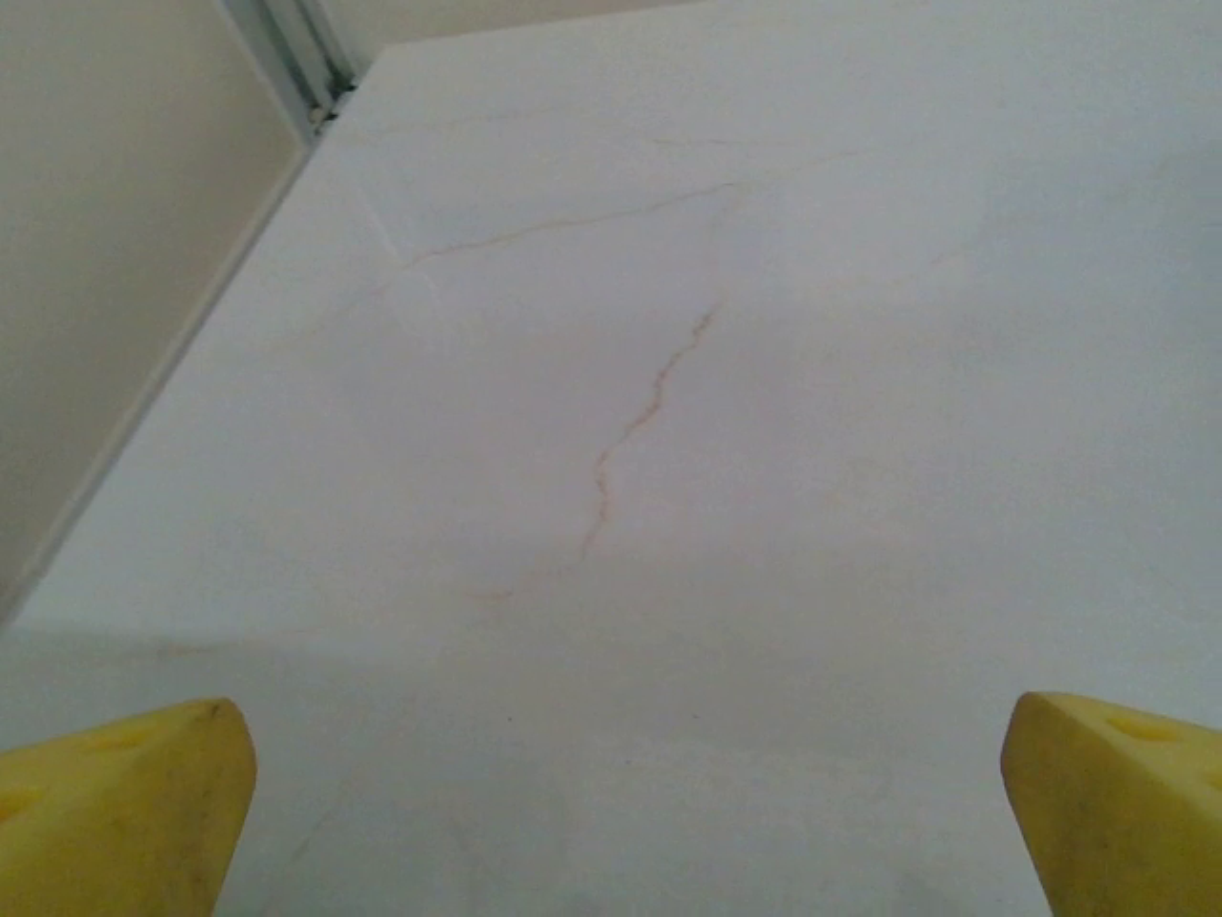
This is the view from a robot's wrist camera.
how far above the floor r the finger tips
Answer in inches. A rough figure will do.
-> 3 in
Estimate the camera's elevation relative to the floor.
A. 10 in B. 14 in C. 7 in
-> C
